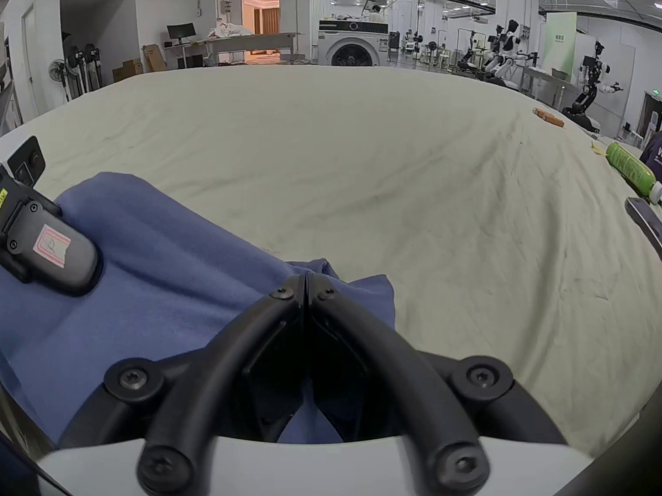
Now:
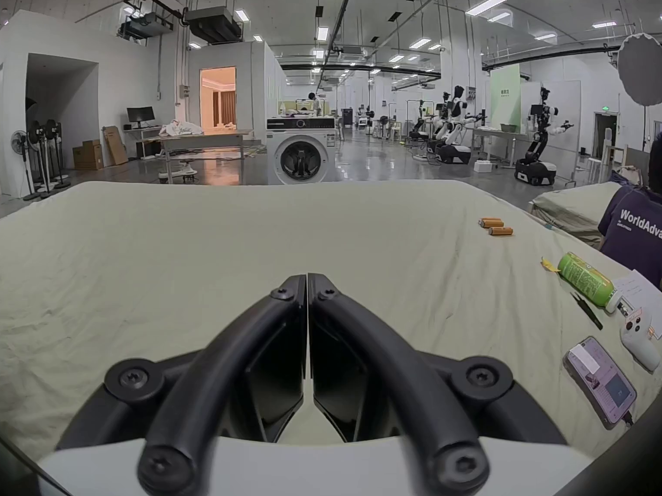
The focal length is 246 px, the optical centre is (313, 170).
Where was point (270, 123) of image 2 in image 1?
[323, 24]
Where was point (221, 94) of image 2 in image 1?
[262, 11]
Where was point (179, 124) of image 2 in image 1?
[227, 27]
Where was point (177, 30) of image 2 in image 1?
out of view
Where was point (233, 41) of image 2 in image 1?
out of view
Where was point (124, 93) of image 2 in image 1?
[163, 12]
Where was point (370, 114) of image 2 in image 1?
[418, 39]
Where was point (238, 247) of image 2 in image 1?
[313, 87]
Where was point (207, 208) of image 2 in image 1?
[272, 73]
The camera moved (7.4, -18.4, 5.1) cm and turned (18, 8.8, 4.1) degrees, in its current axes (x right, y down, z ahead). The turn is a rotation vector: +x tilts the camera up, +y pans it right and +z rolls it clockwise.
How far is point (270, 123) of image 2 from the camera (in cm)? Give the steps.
Match in image 1: (323, 24)
Lens distortion: too large to triangulate
Estimated depth: about 203.6 cm
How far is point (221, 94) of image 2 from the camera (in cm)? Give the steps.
Match in image 1: (262, 11)
Lens distortion: too large to triangulate
Estimated depth: about 699.8 cm
